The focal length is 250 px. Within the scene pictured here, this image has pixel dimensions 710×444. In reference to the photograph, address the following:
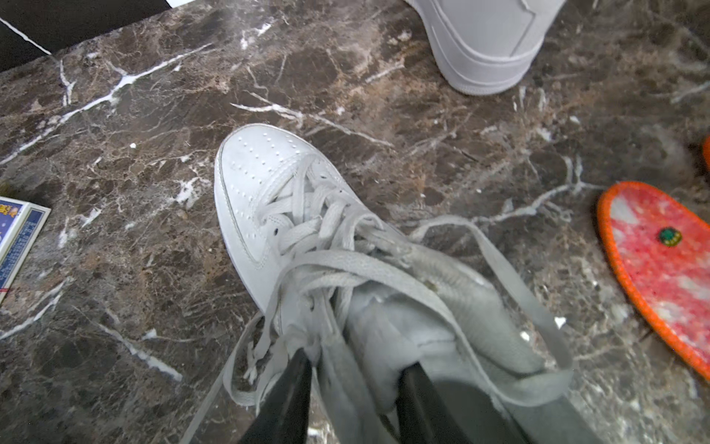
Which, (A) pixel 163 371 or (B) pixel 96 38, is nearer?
(A) pixel 163 371

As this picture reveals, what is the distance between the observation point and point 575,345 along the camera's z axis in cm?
16.9

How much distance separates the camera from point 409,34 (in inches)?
10.44

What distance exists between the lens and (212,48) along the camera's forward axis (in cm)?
28.2

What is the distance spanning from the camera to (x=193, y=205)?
0.738 feet

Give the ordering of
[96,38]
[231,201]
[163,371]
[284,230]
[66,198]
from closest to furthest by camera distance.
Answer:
[284,230]
[231,201]
[163,371]
[66,198]
[96,38]

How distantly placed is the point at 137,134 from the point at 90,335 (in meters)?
0.176

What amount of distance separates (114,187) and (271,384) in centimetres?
22.6

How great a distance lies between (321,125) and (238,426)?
233mm

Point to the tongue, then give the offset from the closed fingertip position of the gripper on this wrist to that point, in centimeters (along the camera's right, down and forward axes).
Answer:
(384, 334), offset (1.1, -1.5, -1.6)

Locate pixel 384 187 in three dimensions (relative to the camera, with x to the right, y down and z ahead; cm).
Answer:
(3.1, -2.3, 21.5)

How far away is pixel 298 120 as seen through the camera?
243 millimetres

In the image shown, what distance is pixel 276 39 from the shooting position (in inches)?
10.96

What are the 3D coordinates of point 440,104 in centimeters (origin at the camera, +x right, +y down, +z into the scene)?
(8.7, -9.8, 23.6)

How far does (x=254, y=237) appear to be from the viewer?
0.154 m

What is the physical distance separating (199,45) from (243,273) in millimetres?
270

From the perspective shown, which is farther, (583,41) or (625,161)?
(583,41)

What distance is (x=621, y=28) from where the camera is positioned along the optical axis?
24.6cm
